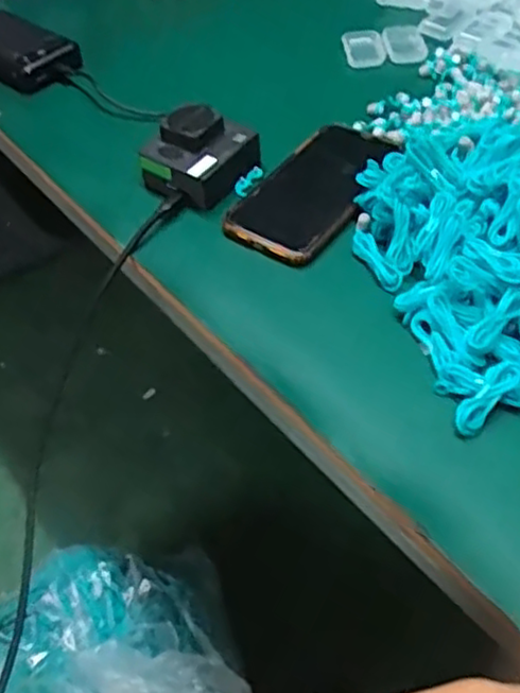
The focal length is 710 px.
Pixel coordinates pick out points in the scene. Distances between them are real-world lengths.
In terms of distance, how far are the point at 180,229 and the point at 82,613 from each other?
2.015 ft

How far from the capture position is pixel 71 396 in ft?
4.750

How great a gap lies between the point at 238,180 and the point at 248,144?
0.104 feet

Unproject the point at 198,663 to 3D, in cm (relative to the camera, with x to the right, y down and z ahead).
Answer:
(-7.4, 38.0, 86.4)

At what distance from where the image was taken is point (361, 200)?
0.537 metres

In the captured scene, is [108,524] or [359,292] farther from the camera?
[108,524]

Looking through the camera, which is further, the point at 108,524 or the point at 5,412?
the point at 5,412

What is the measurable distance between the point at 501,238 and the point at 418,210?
0.060m

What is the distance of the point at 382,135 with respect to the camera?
609 millimetres

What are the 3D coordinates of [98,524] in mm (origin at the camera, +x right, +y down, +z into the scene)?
(-274, 301, 1203)

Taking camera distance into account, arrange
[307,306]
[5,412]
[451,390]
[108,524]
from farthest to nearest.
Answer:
[5,412]
[108,524]
[307,306]
[451,390]

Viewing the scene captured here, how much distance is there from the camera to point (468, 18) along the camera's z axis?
718 mm

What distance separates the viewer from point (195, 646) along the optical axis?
0.929 meters

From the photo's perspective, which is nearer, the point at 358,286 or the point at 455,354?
the point at 455,354

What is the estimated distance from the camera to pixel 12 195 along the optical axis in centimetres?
145.5

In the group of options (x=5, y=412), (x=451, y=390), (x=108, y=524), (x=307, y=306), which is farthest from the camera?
(x=5, y=412)

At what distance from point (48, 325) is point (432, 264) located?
1.170 metres

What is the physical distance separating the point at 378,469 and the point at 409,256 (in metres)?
0.169

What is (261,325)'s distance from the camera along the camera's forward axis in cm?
48.6

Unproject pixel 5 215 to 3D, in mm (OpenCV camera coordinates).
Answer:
(-538, -276, 1479)

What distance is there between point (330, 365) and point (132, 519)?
33.82 inches

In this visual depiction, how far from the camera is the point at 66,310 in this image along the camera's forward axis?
1.505m

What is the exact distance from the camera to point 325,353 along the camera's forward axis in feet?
1.514
